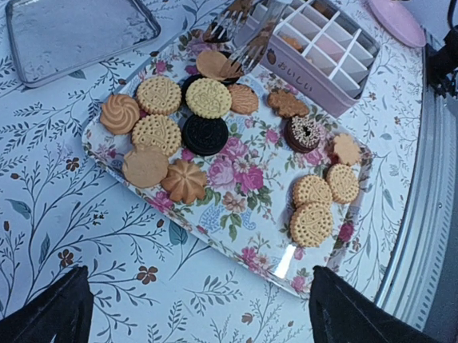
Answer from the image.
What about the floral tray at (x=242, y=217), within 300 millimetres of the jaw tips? yes
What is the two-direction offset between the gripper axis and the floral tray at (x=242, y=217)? right: 41 millimetres, then down: 85 millimetres
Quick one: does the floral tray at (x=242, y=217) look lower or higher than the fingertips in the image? higher
